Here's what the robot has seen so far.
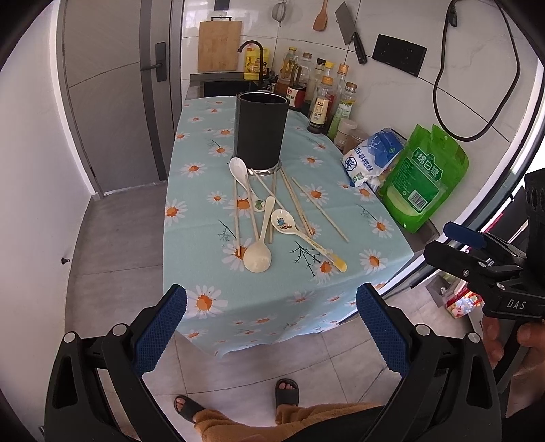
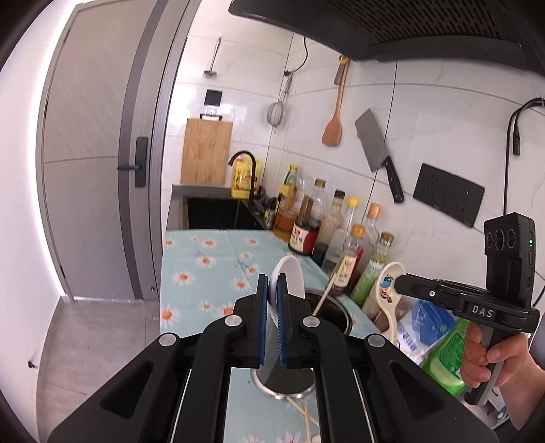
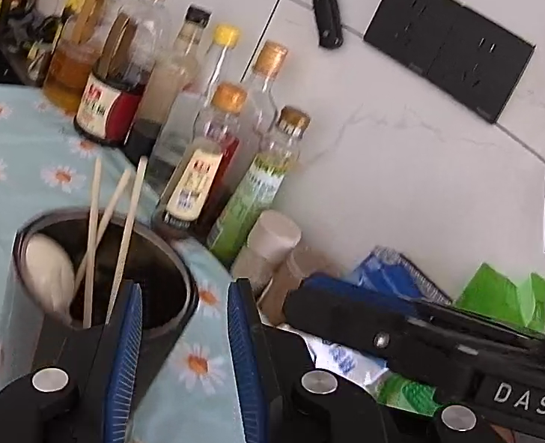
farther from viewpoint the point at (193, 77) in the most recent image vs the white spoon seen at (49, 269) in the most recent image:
The point at (193, 77) in the most recent image
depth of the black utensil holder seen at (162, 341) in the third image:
23 centimetres
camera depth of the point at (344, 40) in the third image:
49 centimetres
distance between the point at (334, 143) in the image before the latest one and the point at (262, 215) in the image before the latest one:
47 centimetres
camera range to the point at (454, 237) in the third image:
45 centimetres
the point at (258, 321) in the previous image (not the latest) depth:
8 centimetres
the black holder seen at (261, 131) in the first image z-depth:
37 centimetres
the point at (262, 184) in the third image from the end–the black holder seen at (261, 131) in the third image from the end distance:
11 centimetres
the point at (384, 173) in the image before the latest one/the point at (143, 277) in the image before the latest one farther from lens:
The point at (143, 277) in the image before the latest one
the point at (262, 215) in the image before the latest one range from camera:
98 centimetres
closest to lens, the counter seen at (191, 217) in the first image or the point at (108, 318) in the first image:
The counter seen at (191, 217) in the first image
